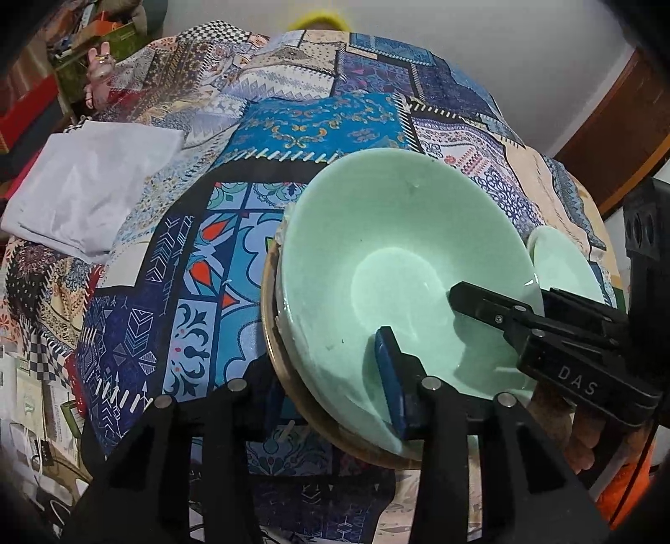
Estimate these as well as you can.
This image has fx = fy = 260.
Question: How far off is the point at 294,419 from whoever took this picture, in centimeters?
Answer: Its depth is about 11.4 cm.

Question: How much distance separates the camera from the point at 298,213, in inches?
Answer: The camera is 3.8 in from the point at 298,213.

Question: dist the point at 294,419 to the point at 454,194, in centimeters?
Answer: They're about 15.5 cm apart.

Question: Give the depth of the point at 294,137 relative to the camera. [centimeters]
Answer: Its depth is about 21.2 cm.

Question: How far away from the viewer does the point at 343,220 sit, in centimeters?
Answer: Close to 12.8 cm.

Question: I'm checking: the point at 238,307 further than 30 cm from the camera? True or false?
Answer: False.

